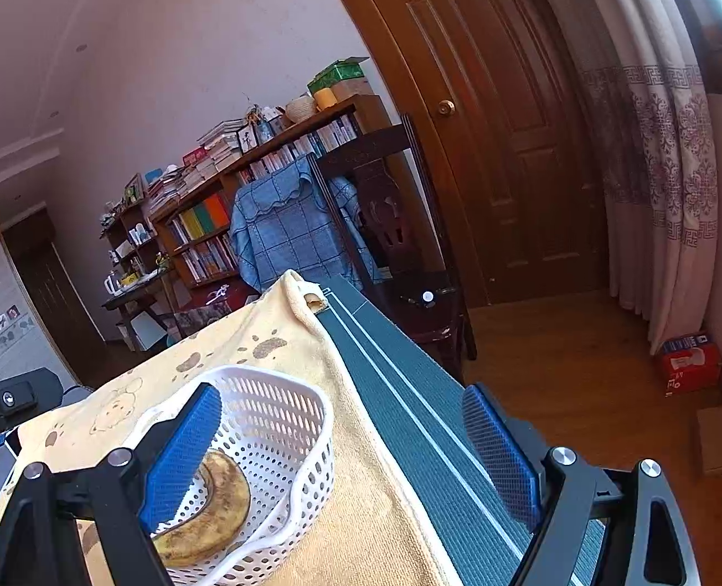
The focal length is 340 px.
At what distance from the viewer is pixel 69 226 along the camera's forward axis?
320.2cm

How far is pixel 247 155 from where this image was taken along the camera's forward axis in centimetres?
142.0

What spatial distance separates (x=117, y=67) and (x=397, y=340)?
294.3cm

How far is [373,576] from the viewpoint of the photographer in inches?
5.58

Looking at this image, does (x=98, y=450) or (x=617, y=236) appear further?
(x=617, y=236)

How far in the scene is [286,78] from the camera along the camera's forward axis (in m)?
1.368

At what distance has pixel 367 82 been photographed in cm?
123.5

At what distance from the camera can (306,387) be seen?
8.02 inches

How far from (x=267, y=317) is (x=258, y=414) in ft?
0.742

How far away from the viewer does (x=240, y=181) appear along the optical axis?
5.215 ft

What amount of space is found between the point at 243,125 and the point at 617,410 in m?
1.907

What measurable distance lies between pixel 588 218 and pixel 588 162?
239 mm

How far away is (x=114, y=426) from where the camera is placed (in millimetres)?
358

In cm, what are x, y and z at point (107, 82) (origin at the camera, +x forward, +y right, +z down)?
(180.3, -203.2, -175.5)

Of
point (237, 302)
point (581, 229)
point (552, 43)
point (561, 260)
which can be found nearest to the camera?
point (552, 43)

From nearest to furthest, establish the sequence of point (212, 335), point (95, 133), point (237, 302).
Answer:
point (212, 335) → point (237, 302) → point (95, 133)

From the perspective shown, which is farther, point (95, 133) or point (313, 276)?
point (95, 133)

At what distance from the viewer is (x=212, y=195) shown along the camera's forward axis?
5.730ft

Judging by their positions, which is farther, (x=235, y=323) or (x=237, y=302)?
(x=237, y=302)

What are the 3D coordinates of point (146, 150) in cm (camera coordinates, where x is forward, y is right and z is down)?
(196.7, -154.1, -105.3)

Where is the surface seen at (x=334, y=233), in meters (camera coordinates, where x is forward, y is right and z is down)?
(1.277, -0.100, -0.224)

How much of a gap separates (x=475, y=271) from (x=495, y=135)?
2.071ft

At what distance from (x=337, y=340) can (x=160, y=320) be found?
3.188m
